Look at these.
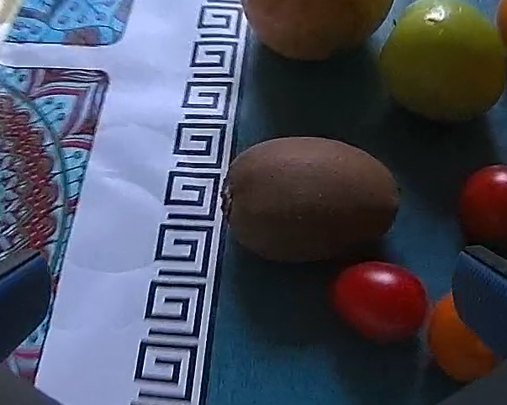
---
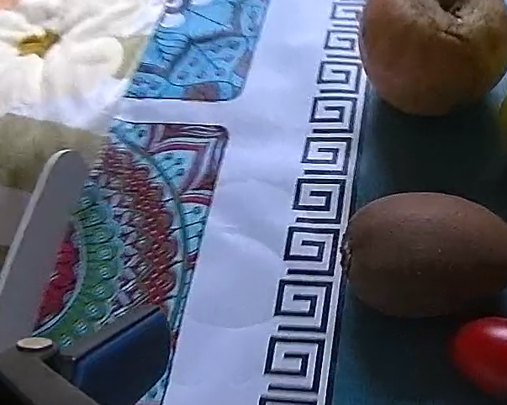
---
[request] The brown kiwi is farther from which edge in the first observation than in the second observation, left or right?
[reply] Right.
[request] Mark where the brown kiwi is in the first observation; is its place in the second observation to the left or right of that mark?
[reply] Right.
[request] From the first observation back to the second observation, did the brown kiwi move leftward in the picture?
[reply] No.
